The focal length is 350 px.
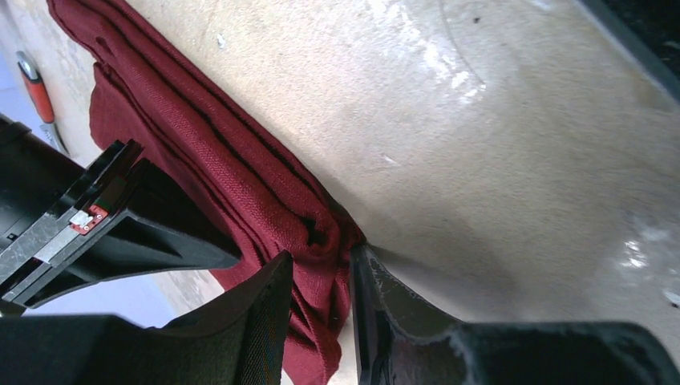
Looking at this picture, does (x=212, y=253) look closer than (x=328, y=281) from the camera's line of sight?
No

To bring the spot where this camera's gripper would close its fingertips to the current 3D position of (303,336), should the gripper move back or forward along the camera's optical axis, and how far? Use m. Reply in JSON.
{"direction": "forward", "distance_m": 0.045}

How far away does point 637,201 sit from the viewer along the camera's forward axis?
0.076 metres

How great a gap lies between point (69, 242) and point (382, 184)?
0.536 feet

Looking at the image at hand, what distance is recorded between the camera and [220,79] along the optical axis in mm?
167

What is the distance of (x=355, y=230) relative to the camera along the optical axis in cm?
14.6

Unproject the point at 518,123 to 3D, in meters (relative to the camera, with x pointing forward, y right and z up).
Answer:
(0.085, 0.043, 0.018)

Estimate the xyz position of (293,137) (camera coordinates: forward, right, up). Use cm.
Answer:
(14.8, -2.2, 2.5)

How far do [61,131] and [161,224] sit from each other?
0.526 m

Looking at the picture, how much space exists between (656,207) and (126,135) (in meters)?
0.295

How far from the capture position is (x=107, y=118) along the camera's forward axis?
0.837 feet

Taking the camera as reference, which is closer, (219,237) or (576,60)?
(576,60)

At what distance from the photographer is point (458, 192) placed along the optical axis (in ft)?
0.347

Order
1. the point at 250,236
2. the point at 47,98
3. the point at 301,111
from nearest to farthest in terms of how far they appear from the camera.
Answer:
the point at 301,111
the point at 250,236
the point at 47,98

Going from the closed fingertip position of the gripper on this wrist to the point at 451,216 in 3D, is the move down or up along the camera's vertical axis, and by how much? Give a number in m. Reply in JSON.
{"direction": "up", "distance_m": 0.018}

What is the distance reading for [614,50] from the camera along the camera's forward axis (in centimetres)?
6.7

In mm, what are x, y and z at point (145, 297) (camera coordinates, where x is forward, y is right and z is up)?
(633, -370, -188)

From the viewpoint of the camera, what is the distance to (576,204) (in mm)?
84

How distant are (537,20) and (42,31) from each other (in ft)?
1.533

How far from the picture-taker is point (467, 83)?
89 mm

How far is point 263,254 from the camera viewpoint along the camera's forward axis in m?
0.202

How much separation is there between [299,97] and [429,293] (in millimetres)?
92

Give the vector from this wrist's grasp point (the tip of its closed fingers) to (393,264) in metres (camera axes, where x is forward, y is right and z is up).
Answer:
(-0.007, 0.027, -0.003)

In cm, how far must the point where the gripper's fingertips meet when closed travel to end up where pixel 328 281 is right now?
1.7

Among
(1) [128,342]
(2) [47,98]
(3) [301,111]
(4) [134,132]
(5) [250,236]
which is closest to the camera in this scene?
(1) [128,342]

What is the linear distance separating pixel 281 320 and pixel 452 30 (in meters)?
0.096

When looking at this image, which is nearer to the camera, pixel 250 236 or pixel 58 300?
pixel 250 236
